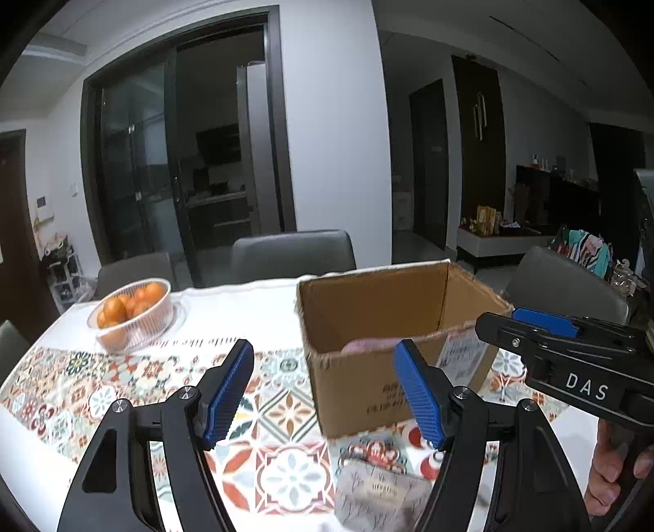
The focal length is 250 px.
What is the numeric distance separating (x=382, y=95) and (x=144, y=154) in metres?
1.574

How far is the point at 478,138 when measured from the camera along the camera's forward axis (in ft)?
6.303

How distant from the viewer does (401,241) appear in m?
3.200

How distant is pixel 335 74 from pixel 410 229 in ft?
9.315

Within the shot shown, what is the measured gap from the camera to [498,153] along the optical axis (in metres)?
2.010

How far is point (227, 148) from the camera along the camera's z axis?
2803mm

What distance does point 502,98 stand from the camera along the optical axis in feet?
5.680

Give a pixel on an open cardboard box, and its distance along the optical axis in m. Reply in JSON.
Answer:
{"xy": [368, 381], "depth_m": 0.220}

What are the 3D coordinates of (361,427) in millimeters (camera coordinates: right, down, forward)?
(45, 180, 264)

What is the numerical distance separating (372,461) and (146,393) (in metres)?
0.377

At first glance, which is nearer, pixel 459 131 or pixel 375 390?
pixel 375 390

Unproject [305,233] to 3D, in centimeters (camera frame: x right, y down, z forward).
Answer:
(-5.4, -13.2, 73.7)

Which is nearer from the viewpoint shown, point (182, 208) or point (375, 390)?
point (375, 390)

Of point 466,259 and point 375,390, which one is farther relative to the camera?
point 466,259

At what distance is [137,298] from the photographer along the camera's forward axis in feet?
1.686

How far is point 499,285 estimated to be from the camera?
192.3 centimetres

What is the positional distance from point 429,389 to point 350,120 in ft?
4.875

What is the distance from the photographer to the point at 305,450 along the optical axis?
254 millimetres
